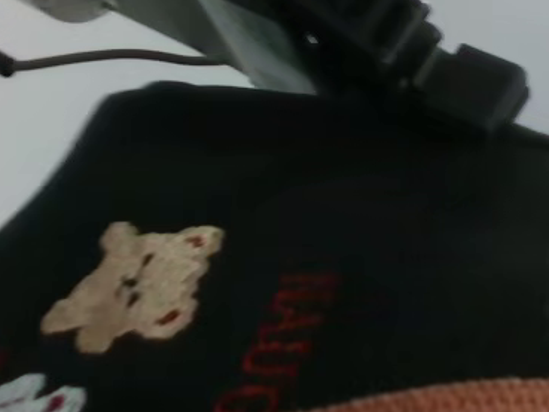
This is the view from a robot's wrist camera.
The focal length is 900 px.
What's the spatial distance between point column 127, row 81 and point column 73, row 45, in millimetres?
Around 53 mm, point to point.

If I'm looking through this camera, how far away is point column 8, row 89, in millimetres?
Approximately 719 mm.

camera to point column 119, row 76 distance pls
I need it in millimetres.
745 mm or so.

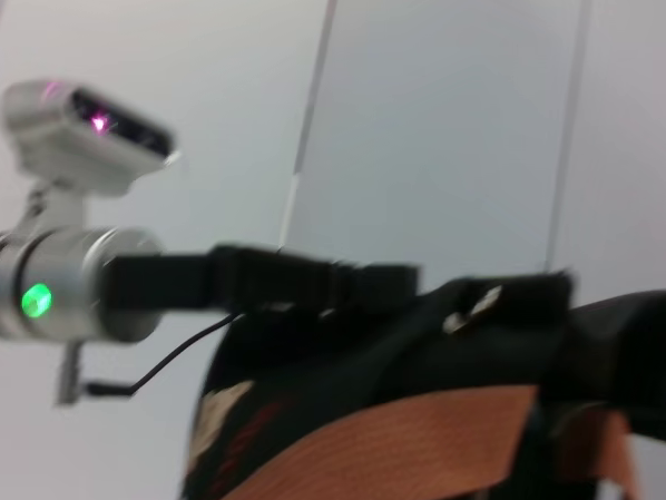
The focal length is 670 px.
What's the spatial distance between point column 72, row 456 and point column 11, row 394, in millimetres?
Around 97 mm, point to point.

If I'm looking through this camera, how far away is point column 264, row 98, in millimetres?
Approximately 836 mm.

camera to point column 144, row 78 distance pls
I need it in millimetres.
757 mm or so.

